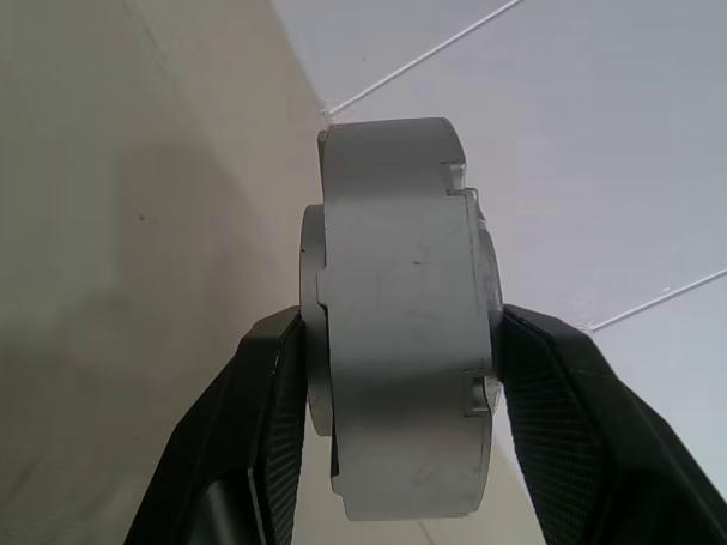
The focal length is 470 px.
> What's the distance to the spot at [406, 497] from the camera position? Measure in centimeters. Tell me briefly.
Close to 9.2 cm.
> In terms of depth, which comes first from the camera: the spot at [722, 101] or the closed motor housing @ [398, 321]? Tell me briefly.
The closed motor housing @ [398, 321] is in front.
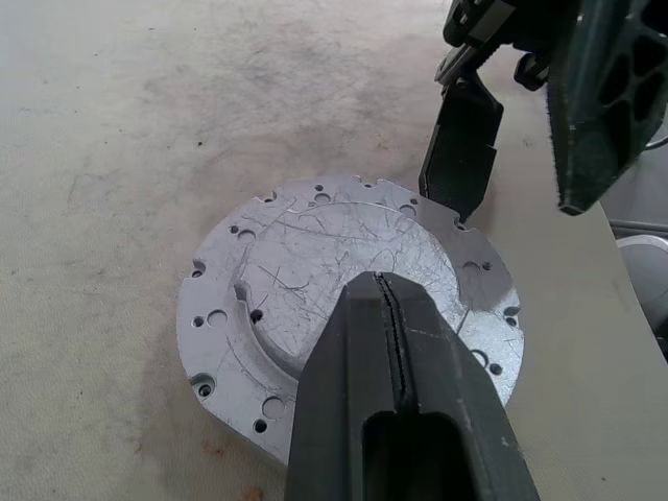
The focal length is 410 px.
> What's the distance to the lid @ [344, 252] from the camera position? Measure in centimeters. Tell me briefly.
Close to 13.1 cm.
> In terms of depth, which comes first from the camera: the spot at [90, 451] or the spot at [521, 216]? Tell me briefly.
The spot at [90, 451] is in front.
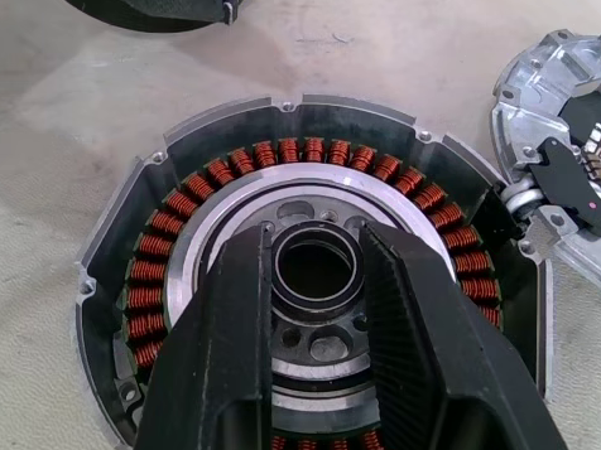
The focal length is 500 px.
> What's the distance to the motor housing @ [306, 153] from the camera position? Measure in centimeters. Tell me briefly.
Close to 12.8 cm.
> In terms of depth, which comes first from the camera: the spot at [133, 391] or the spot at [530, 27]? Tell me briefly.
The spot at [133, 391] is in front.
